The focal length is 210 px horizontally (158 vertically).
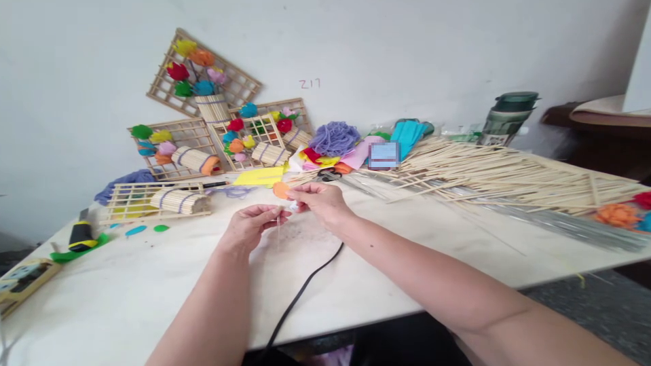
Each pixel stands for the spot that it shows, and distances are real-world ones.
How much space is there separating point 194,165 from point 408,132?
65.5 cm

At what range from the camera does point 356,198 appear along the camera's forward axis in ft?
1.559

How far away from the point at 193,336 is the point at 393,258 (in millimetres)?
235

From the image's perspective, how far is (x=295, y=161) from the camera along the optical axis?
0.596 meters

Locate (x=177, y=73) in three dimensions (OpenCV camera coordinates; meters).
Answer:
(-0.357, -0.347, 0.526)

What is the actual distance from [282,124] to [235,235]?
483 millimetres

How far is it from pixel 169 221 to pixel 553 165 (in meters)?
0.863

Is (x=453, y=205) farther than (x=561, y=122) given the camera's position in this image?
No

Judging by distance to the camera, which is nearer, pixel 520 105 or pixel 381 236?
pixel 381 236

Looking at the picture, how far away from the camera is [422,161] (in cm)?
54.3

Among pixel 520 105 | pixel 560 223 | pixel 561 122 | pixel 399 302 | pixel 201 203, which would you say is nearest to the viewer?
pixel 399 302

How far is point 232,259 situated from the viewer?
0.272 metres

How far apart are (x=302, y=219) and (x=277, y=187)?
126 millimetres

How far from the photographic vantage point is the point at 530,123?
37.66 inches

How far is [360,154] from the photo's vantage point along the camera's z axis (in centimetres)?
62.9

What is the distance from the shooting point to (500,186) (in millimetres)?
451

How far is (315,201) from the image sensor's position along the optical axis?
0.298m

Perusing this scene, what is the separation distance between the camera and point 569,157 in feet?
4.121

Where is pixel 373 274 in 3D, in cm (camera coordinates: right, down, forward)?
(7.0, 17.5, 29.5)

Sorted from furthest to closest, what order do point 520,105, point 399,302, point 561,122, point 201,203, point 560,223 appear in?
point 561,122, point 520,105, point 201,203, point 560,223, point 399,302

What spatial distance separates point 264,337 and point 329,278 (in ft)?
0.391

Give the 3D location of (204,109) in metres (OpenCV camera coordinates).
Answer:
(-0.343, -0.272, 0.609)

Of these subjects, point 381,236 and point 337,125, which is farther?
point 337,125
